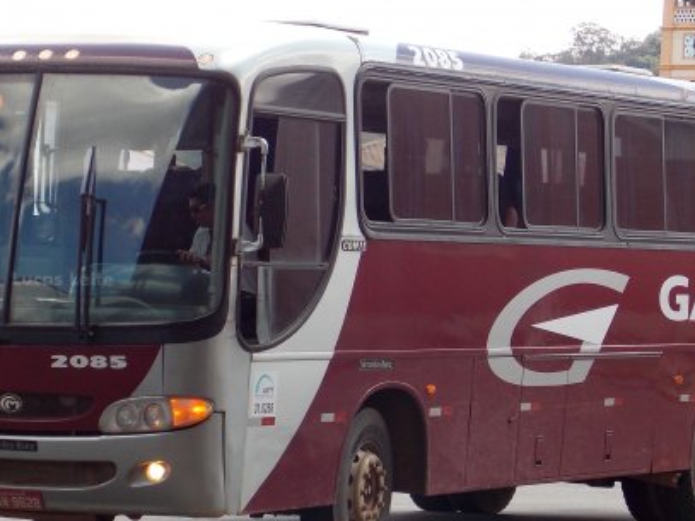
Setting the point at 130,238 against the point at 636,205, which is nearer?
the point at 130,238

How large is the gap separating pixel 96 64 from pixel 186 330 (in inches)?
65.6

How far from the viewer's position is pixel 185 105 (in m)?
13.4

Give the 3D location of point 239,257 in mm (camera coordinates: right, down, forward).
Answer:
(-599, -19, 13335)

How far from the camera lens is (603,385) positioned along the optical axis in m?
17.5

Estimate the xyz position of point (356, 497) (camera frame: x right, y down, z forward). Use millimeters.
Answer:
(52, 1455, 14663)

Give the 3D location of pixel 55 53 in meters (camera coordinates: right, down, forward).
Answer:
(-1.67, -1.18, 13.70)

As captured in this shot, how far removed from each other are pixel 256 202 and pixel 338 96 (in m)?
1.32

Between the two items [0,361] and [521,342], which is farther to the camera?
[521,342]

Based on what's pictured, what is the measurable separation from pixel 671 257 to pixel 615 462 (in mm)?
1724

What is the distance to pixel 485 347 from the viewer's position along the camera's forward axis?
16.0 meters

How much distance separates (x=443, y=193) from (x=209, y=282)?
275 cm

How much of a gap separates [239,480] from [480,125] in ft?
12.3

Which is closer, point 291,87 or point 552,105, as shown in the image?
point 291,87

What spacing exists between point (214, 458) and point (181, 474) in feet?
0.67

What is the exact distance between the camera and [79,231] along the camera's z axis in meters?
13.2

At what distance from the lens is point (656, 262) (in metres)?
18.1

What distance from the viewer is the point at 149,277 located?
43.3ft

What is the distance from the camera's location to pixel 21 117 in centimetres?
1356

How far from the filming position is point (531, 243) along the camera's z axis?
16489 millimetres

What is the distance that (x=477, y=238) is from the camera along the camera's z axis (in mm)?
15847
